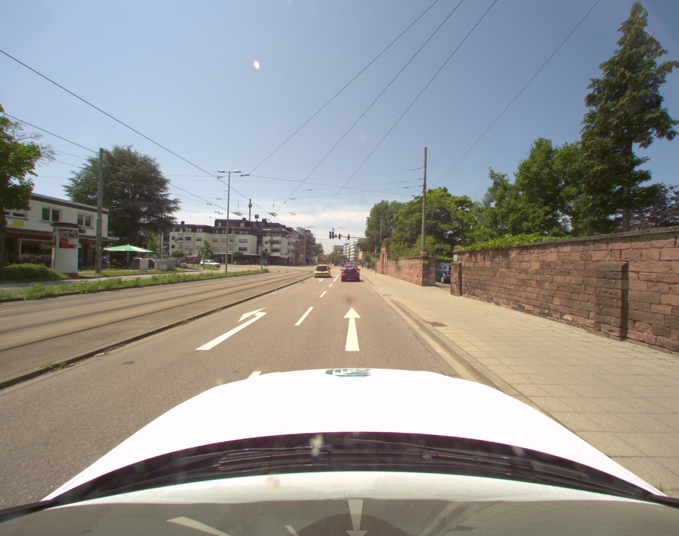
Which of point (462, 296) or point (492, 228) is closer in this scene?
point (462, 296)

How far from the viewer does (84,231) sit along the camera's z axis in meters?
30.2

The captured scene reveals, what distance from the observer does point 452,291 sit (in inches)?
518

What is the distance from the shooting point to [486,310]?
8280 mm

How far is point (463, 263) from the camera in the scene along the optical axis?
12131 mm

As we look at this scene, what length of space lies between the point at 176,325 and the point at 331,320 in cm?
391

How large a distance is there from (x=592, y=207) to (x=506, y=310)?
7.71 m

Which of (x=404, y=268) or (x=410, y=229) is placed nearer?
(x=404, y=268)

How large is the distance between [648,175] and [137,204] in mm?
51452

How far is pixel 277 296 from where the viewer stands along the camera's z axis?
44.2ft

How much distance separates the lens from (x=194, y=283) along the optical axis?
750 inches

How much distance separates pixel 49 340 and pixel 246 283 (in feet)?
46.1

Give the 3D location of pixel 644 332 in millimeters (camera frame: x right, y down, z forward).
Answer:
(5201, 1083, 4656)

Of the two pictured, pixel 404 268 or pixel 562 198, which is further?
pixel 562 198

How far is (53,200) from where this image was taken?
1064 inches

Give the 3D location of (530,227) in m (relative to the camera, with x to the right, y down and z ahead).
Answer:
(22.24, -4.63, 31.75)

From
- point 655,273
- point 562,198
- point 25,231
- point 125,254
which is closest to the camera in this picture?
point 655,273

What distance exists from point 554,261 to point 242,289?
14.2 meters

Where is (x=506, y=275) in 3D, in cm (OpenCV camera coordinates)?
(539, 24, 882)

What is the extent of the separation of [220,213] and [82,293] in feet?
45.0

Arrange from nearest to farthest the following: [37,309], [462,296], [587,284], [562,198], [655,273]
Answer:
1. [655,273]
2. [587,284]
3. [37,309]
4. [462,296]
5. [562,198]

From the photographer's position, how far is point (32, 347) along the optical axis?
5001mm

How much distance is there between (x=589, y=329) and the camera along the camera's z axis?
572 cm
